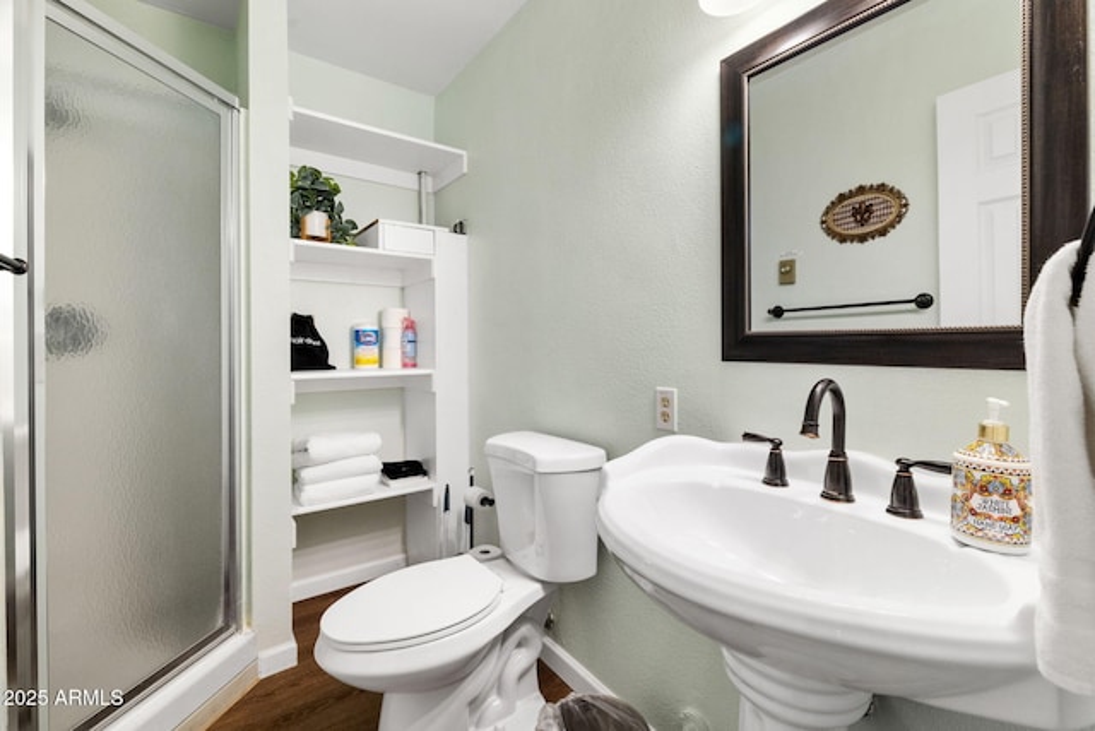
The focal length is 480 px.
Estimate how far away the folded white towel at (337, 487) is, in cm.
184.8
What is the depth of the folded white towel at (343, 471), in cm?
186.9
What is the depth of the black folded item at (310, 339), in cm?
184.5
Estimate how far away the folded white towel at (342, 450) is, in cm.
187.1
